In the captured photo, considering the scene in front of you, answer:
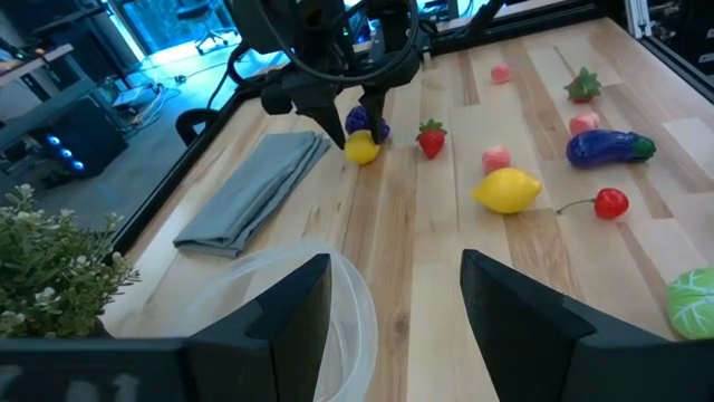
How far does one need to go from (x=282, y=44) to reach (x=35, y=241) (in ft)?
0.801

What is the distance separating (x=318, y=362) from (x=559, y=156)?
39.6 cm

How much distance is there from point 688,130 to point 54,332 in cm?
58.3

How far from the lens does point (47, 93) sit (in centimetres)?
318.4

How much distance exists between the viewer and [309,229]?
426 mm

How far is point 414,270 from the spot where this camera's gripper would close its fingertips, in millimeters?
239

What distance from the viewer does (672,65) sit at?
462 mm

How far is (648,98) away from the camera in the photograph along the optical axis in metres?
0.428

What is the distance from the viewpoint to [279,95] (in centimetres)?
43.1

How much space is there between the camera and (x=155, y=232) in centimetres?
51.6

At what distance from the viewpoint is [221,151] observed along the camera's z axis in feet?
2.148

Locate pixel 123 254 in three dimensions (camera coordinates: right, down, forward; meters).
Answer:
(-0.327, 0.068, 0.493)

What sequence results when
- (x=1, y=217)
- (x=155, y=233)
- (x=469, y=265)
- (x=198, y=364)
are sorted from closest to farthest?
(x=198, y=364) < (x=469, y=265) < (x=1, y=217) < (x=155, y=233)

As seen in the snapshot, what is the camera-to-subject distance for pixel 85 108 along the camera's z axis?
2992 mm

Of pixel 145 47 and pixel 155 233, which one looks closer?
pixel 155 233

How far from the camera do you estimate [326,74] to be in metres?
0.360

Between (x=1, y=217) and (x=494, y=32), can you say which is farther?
(x=494, y=32)

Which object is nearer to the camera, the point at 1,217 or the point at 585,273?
the point at 1,217

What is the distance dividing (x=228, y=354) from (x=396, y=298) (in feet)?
0.957

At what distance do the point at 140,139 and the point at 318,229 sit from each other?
3540 millimetres

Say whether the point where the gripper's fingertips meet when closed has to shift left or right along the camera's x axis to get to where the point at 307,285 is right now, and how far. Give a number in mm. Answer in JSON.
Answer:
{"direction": "left", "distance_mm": 22}

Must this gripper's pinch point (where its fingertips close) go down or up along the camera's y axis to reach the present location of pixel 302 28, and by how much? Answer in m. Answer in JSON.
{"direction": "up", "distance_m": 0.185}

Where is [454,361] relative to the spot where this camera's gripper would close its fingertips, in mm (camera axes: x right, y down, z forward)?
(60, 98, 160)

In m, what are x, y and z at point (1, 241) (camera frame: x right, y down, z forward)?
(-0.232, 0.024, 0.232)

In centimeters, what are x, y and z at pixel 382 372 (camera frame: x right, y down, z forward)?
(1.7, 13.0, 27.8)

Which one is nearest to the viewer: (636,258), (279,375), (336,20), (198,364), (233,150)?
(198,364)

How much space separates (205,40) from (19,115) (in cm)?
229.9
